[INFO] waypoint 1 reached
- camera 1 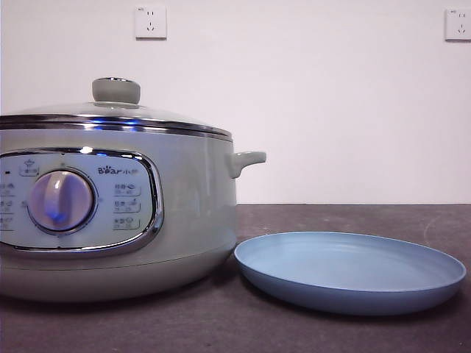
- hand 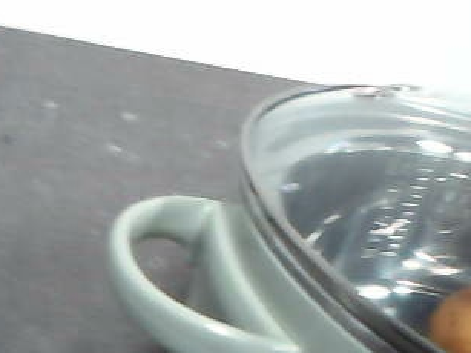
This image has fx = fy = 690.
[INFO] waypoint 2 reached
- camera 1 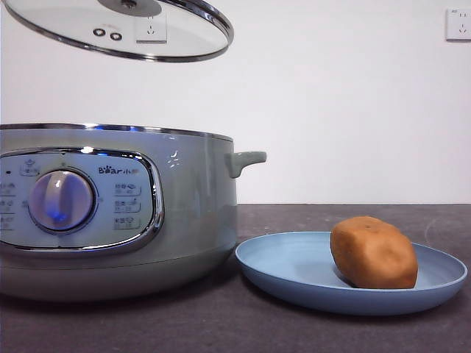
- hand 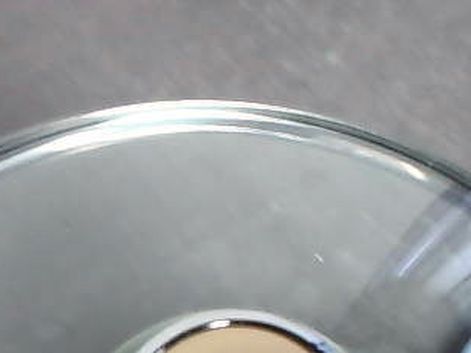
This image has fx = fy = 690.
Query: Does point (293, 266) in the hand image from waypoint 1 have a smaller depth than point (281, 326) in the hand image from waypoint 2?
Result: Nope.
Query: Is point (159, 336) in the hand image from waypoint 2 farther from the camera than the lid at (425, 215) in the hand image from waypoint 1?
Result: Nope.
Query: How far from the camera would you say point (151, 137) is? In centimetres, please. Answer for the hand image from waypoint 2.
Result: 22.4
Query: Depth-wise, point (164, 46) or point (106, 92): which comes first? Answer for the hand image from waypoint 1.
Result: point (106, 92)
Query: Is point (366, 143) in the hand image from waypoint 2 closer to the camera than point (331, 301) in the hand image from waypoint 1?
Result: Nope.
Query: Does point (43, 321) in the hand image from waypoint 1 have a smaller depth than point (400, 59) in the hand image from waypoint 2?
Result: Yep.
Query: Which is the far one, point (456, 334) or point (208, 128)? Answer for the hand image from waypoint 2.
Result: point (456, 334)
